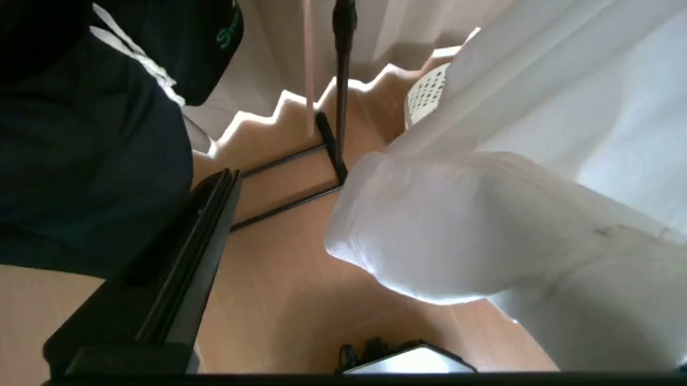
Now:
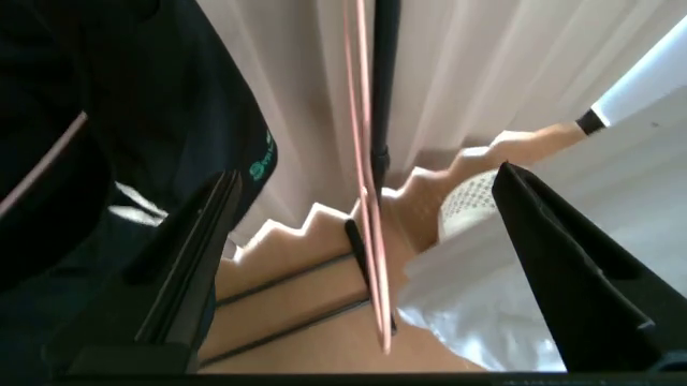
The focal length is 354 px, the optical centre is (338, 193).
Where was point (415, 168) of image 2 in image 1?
[387, 65]
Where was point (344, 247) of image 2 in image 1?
[315, 138]
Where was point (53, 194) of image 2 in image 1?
[23, 18]
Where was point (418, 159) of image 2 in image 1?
[390, 54]
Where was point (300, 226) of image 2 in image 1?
[270, 114]
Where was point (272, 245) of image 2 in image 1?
[244, 136]
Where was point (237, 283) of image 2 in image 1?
[212, 173]
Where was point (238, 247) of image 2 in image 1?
[212, 140]
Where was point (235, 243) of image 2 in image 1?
[208, 135]
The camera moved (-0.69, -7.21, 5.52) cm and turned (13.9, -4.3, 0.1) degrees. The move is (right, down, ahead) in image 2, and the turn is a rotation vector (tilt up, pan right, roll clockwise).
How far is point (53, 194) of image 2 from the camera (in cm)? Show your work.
Match in image 1: (23, 18)
Lens distortion: small
Without the rotation = (23, 18) rotated by (-13.9, 4.3, -0.1) degrees = (89, 122)
Parallax in y = 122 - 194 = -72 px
Pixels from centre = 122 - 193 = -71 px
Depth = (focal length × move down - pixels from centre × move ahead) / parallax = (354 × (-7.21) - (-71) × 5.52) / (-72) = (-2552.34 - (-391.92)) / (-72) = -2160.42 / (-72) = 30.0 cm
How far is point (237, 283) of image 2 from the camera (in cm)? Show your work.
Match in image 1: (212, 173)
Lens distortion: small
Without the rotation = (212, 173) rotated by (-13.9, 4.3, -0.1) degrees = (240, 259)
Parallax in y = 259 - 283 = -24 px
Pixels from centre = 259 - 193 = 66 px
Depth = (focal length × move down - pixels from centre × move ahead) / parallax = (354 × (-7.21) - 66 × 5.52) / (-24) = (-2552.34 - 364.32) / (-24) = -2916.66 / (-24) = 121.5 cm
